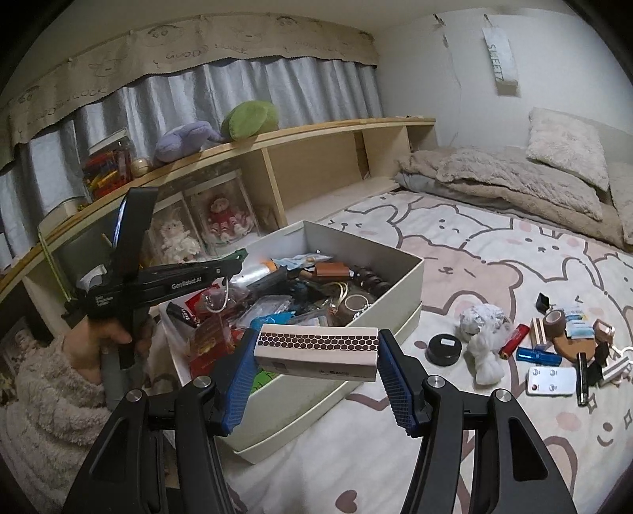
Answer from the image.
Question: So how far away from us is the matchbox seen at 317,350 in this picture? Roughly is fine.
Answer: 10 cm

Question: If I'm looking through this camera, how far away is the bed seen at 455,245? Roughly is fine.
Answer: 53 cm

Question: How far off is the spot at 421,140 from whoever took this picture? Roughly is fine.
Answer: 114 cm

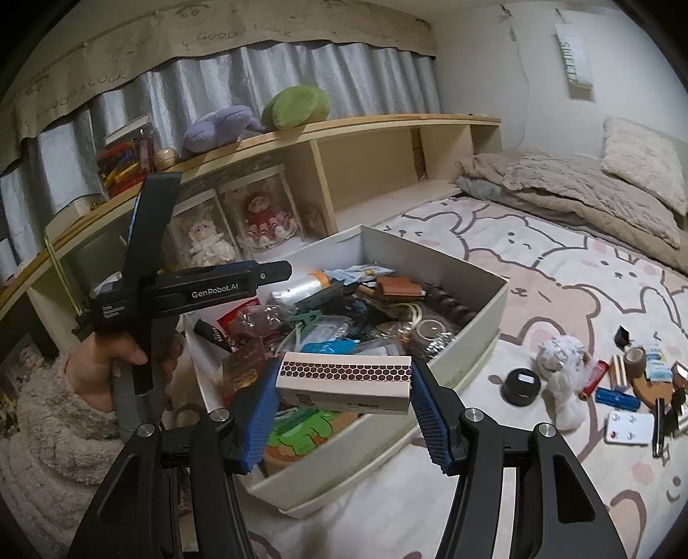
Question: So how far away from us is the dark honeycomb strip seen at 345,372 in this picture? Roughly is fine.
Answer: 10 cm

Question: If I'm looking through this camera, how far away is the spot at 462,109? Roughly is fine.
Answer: 103 cm

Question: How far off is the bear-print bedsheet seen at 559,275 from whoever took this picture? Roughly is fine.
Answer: 42 cm

